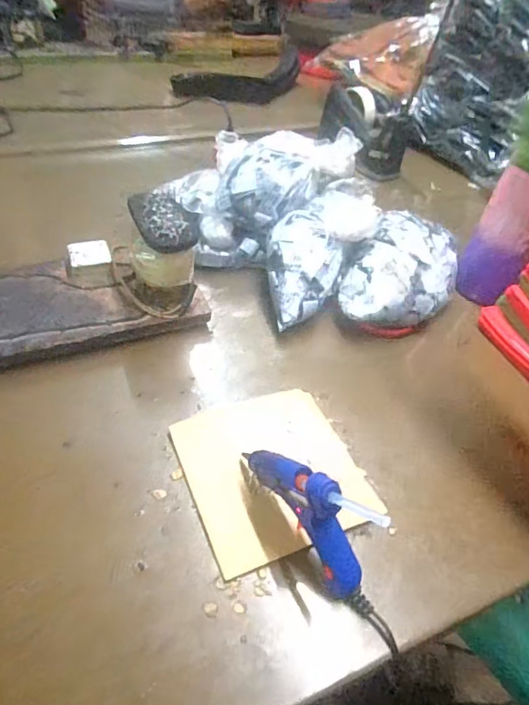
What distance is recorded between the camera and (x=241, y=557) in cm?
38.8

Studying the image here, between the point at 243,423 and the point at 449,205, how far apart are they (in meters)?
0.777

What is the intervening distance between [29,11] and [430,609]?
1528 millimetres

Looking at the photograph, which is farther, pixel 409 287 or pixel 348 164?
pixel 348 164

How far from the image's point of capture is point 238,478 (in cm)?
43.7

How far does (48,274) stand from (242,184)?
26.9cm

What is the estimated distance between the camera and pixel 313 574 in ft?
1.267

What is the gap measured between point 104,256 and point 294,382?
286 mm

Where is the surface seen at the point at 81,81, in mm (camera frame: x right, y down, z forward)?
(-462, -684, 1205)

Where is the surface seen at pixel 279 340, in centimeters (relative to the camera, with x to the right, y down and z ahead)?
(1.8, -1.5, 58.7)

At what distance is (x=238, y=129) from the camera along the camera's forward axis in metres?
1.009

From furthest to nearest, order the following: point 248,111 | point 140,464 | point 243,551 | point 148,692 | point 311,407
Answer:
1. point 248,111
2. point 311,407
3. point 140,464
4. point 243,551
5. point 148,692

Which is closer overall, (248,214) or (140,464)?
(140,464)

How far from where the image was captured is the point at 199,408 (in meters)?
0.493

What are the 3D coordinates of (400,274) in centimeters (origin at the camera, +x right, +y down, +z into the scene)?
(16.8, -9.6, 59.5)

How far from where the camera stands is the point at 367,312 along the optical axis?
576mm

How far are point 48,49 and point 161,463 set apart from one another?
1271mm

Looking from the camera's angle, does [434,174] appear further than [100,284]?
Yes

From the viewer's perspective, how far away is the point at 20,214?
1118 mm

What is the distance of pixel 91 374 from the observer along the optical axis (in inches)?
19.77

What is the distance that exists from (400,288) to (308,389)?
0.580 feet

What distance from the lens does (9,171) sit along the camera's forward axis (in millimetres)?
1080

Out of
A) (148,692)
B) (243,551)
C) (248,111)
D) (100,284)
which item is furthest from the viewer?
(248,111)
